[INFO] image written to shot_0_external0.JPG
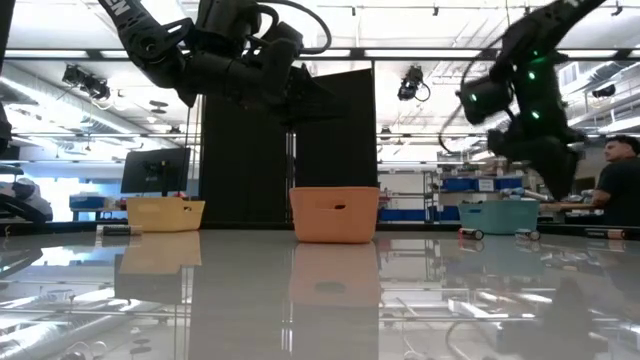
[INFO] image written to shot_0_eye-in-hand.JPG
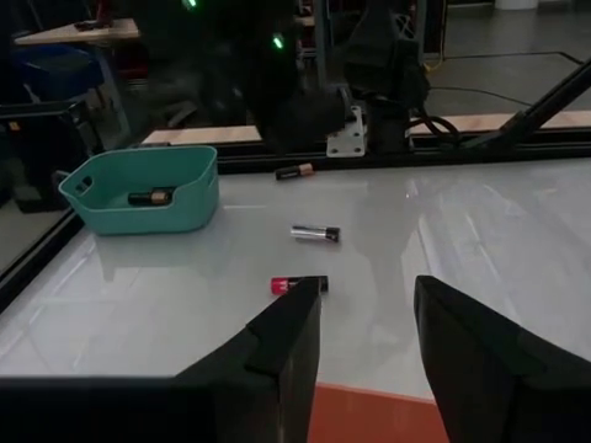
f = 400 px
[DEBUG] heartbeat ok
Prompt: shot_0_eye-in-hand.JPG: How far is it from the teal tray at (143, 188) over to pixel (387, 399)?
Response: 424 millimeters

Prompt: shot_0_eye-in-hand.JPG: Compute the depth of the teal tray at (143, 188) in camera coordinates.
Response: 518 millimeters

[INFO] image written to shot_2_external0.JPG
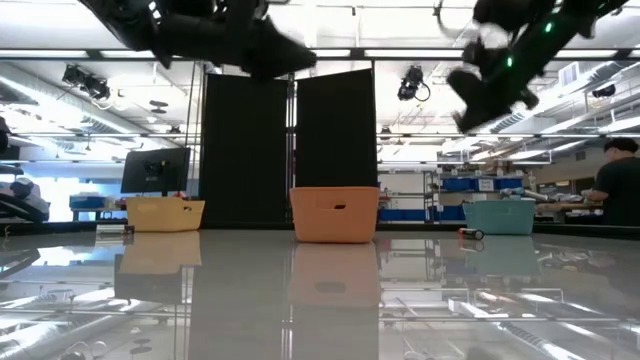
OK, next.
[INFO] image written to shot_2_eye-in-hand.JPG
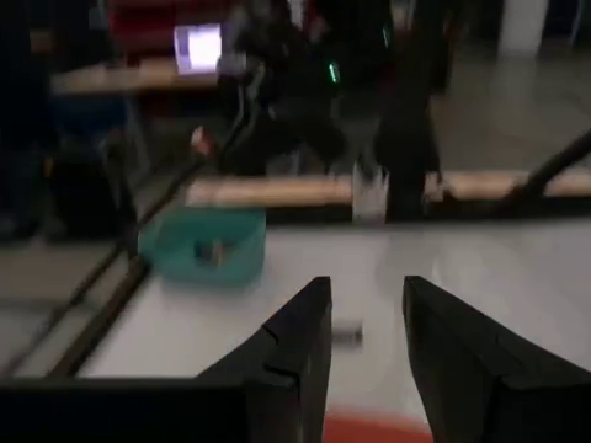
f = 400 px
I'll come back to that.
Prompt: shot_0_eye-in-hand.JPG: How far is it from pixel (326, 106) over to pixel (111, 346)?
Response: 257 millimeters

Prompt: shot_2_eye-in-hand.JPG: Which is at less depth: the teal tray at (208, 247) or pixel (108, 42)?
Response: the teal tray at (208, 247)

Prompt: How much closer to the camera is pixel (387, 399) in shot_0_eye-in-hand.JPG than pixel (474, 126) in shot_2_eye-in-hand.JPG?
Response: 3128 millimeters

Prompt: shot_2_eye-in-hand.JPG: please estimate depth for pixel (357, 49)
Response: 352 millimeters

